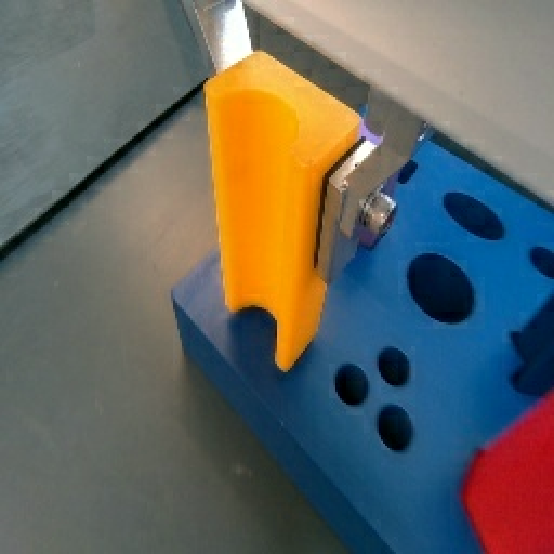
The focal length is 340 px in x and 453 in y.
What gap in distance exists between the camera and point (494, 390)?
182 mm

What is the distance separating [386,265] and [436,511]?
0.363ft

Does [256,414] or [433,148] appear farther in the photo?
[433,148]

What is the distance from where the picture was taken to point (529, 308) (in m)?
0.209

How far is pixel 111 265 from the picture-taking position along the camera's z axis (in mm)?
276

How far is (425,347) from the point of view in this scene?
0.633 feet

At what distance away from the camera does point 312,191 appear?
4.37 inches

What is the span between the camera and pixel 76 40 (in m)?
0.323

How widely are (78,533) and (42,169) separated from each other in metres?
0.226

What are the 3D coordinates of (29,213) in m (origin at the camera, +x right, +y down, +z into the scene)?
(-0.203, -0.040, 0.282)

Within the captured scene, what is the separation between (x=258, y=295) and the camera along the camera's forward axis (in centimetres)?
18.4

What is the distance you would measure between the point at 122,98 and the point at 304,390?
29.9 centimetres

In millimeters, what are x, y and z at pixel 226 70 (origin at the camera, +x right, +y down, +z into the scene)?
(-17, -58, 126)

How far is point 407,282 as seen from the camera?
0.238 meters

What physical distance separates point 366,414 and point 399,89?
0.133 metres

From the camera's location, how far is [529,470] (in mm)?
120

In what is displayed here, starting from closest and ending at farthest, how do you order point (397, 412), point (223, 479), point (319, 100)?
point (319, 100) → point (397, 412) → point (223, 479)

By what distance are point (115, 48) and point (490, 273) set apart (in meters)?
0.373

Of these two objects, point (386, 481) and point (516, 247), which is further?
point (516, 247)

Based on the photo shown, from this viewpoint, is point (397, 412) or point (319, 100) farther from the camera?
point (397, 412)

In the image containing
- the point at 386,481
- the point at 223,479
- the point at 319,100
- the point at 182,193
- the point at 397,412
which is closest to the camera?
the point at 319,100

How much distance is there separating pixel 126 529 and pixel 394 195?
0.242 metres

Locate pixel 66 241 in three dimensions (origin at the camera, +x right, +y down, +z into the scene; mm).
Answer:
(-175, -23, 286)
